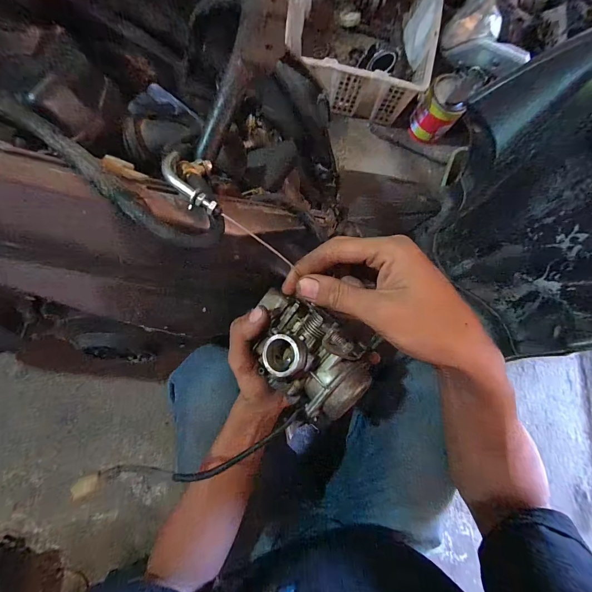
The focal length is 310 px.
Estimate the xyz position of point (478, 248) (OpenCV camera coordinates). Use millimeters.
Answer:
(293, -75, 500)

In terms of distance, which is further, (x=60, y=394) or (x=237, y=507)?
(x=60, y=394)

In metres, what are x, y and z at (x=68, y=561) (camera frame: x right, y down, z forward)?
(-0.487, 0.567, 0.667)

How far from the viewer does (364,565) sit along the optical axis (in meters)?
0.43

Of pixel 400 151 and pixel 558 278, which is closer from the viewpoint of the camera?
pixel 558 278

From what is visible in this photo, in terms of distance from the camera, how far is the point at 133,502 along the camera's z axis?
703mm

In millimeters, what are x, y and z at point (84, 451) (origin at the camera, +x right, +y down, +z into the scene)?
(-473, 348, 697)

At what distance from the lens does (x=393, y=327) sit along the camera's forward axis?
21.3 centimetres

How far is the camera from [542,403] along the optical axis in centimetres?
81.6

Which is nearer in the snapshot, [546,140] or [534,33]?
[546,140]

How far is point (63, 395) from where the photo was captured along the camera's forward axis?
28.65 inches

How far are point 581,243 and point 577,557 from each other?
33.7cm

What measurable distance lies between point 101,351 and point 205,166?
326 mm

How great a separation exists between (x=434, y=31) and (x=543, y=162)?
0.55 m

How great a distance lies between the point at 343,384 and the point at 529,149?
0.47m

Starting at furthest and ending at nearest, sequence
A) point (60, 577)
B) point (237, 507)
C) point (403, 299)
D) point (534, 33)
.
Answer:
point (534, 33), point (60, 577), point (237, 507), point (403, 299)

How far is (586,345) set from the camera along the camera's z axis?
34.3cm

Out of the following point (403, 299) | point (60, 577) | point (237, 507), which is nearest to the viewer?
point (403, 299)

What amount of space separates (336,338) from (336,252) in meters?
0.06

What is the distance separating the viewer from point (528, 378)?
0.82 m

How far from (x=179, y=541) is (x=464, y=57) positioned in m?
1.11

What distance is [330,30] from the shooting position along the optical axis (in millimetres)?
914

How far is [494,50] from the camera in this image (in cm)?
70.4
